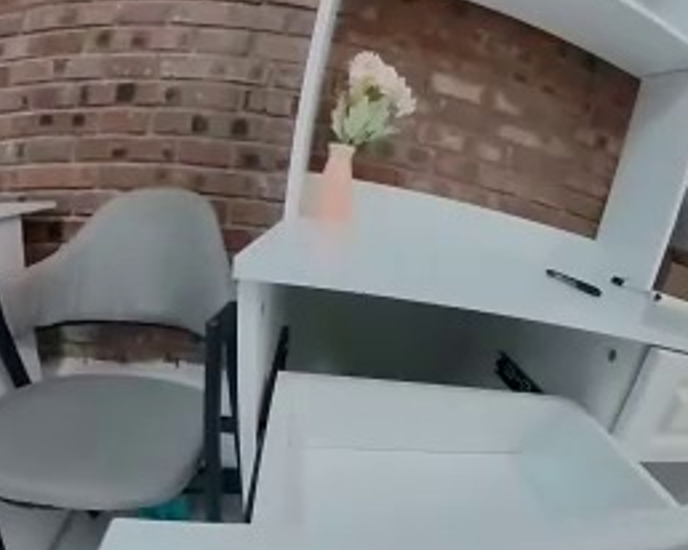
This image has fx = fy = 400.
the spot at [86, 375] or the spot at [126, 164] in front	the spot at [86, 375]
viewer distance to the spot at [577, 209]	977 millimeters
the spot at [449, 236] depth from viewpoint	891 millimeters
the spot at [158, 110] distance from lens	895 millimeters
viewer distance to the spot at [473, 244]	895 millimeters
spatial distance the spot at [126, 164] to the spot at [158, 110]	131 millimeters
distance from the spot at [473, 244] to the spot at [564, 137]	381 millimeters
the spot at [564, 137] camera range	938 millimeters
